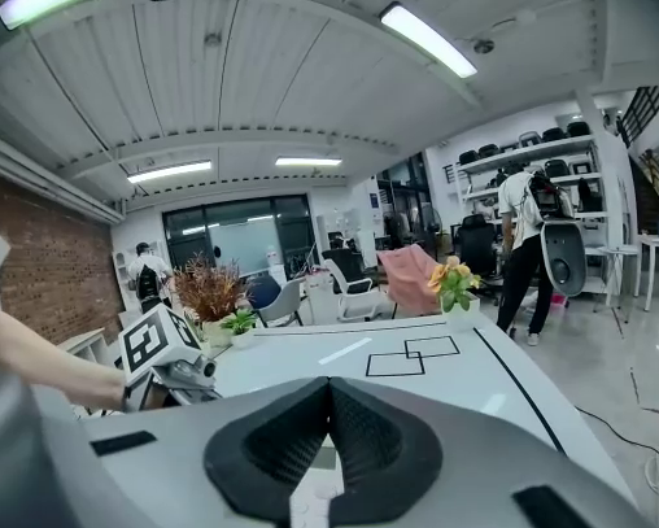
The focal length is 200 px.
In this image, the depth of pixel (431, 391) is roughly 21.8 centimetres.
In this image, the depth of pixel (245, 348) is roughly 47.8 centimetres.
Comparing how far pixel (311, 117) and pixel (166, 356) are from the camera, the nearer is pixel (166, 356).
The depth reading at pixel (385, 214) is 529.4 centimetres.
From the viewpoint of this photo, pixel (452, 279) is 34.6 centimetres away.
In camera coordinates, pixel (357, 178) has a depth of 466.8 centimetres.
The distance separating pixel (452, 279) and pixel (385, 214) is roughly 531.3 centimetres.
